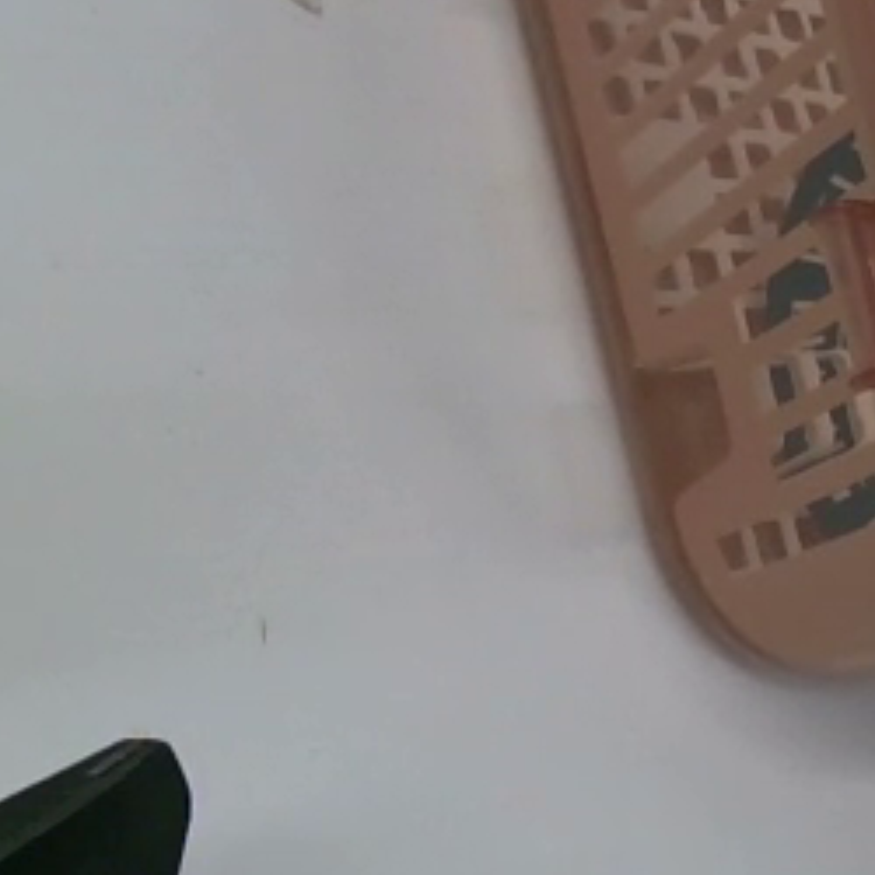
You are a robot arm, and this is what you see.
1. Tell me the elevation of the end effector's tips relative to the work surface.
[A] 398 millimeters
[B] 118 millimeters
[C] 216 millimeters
[C]
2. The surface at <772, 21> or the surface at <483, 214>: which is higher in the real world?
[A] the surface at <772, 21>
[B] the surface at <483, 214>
[A]
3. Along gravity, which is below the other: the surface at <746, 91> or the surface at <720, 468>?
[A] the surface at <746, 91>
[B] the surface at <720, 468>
[B]
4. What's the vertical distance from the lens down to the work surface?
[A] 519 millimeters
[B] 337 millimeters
[B]
